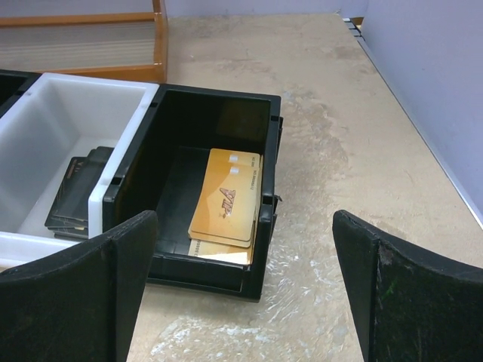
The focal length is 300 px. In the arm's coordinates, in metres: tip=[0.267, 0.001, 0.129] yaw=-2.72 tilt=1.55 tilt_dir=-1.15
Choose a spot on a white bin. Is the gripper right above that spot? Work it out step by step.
White bin: pixel (66, 116)
Spot straight below the gripper: (243, 274)
Error right in the image ~ -0.192 m
Error up in the image ~ 0.173 m
Image right, in the arm's axes = (cos(yaw), sin(yaw)) = (cos(-2.72), sin(-2.72)) = (-0.912, -0.409)
Image up, in the arm's axes = (-sin(yaw), cos(yaw)) = (0.409, -0.912)
Move = error right * image right + error up * image up = -0.192 * (-0.912, -0.409) + 0.173 * (0.409, -0.912) = (0.246, -0.079) m
New position = tip + move = (0.267, 0.001) + (0.246, -0.079) = (0.513, -0.078) m
Distance to move = sqrt(0.246**2 + (-0.079)**2) = 0.258 m
Lined up (within 0.02 m)? 0.258 >= 0.02, so no
